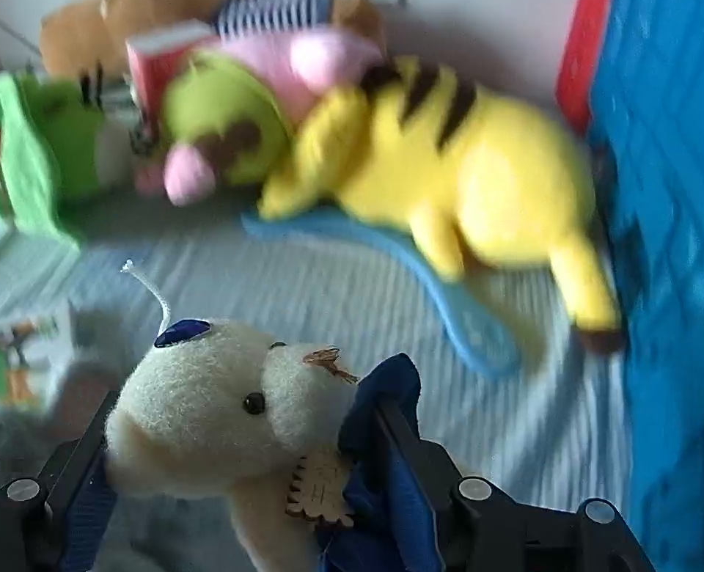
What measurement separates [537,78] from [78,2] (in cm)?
68.4

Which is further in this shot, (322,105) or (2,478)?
(322,105)

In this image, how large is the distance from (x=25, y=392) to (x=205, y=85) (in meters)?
0.258

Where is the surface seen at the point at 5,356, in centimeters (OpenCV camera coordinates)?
(-24.9, 5.4, 25.6)

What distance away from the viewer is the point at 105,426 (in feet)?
0.285

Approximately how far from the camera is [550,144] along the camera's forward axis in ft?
0.990

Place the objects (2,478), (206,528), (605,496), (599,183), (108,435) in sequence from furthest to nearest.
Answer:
(599,183), (605,496), (206,528), (2,478), (108,435)

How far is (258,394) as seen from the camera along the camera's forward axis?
3.84 inches

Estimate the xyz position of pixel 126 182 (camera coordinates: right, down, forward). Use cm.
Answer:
(-22.1, -10.4, 40.1)

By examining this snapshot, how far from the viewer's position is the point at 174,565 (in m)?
0.209

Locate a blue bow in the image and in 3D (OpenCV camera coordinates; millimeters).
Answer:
[380,558], at (10, 62, 91)

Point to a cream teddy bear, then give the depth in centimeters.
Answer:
(215,426), 9.1 centimeters

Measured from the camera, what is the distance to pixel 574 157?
0.308 metres

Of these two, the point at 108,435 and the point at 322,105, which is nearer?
the point at 108,435

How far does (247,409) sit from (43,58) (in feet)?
2.174

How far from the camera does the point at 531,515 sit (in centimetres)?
7.6

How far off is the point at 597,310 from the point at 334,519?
275 millimetres

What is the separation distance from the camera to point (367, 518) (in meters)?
0.096

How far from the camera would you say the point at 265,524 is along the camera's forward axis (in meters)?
0.093
